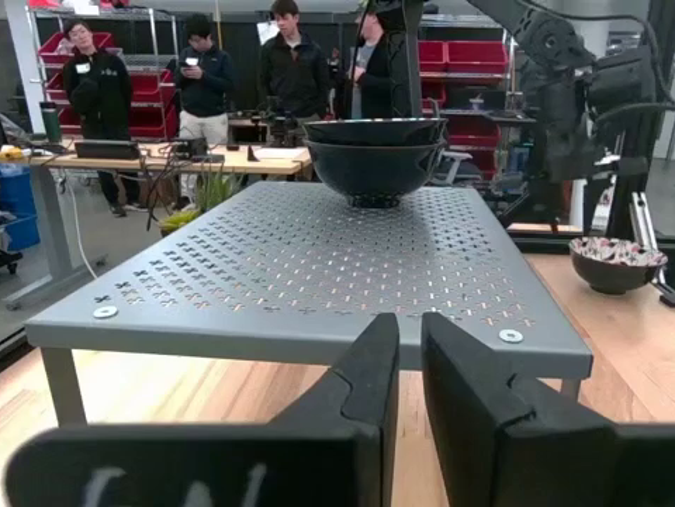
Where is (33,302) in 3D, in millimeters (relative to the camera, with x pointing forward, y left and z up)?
(2687, 1718, -276)

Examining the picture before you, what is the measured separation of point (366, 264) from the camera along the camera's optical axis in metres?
0.257

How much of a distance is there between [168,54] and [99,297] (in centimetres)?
552.3

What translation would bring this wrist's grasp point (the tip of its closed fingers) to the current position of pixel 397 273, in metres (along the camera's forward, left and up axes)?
(0.135, -0.014, 0.009)

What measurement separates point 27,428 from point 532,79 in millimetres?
649

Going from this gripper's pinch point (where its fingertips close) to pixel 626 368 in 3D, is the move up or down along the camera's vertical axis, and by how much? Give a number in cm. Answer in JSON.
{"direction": "down", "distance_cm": 9.2}

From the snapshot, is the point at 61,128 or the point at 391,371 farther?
the point at 61,128

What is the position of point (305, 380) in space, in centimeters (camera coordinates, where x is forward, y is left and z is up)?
(42.1, 2.8, -11.7)

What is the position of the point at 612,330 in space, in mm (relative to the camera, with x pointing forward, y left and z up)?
(489, -310, -87)

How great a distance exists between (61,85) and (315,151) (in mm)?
2898

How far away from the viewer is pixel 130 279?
0.234 metres

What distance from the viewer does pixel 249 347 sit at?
0.186 m

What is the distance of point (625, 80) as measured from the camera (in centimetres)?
51.5

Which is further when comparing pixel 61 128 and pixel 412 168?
pixel 61 128

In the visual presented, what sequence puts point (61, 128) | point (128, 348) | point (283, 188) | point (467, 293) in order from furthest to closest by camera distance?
point (61, 128) > point (283, 188) > point (467, 293) > point (128, 348)

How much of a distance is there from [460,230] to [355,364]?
25.7 centimetres

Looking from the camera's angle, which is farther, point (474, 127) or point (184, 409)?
point (474, 127)

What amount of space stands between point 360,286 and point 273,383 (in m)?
0.226

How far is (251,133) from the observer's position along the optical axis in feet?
9.410

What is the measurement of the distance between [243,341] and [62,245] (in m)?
3.167

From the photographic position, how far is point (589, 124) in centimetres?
56.8

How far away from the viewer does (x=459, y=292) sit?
0.724 ft

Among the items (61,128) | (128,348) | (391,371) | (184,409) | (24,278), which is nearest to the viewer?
(391,371)

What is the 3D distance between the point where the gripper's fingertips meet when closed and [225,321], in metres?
0.107

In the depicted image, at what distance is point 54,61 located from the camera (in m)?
4.785

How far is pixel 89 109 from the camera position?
2.488m

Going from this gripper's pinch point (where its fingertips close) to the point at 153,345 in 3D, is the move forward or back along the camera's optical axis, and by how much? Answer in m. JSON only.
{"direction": "forward", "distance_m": 0.083}
